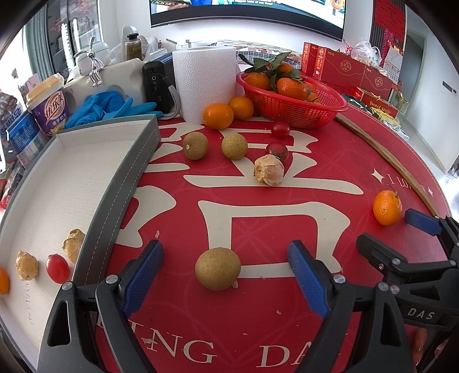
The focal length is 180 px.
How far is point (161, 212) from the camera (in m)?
0.136
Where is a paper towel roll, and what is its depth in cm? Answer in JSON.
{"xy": [205, 83], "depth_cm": 17.4}
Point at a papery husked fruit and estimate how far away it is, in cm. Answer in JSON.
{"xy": [269, 173], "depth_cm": 13.7}
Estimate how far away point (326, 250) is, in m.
0.115
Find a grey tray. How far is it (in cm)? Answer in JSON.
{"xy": [120, 183], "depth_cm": 12.1}
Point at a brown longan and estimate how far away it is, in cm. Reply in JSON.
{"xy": [217, 269], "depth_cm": 8.8}
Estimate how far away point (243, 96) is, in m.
0.204
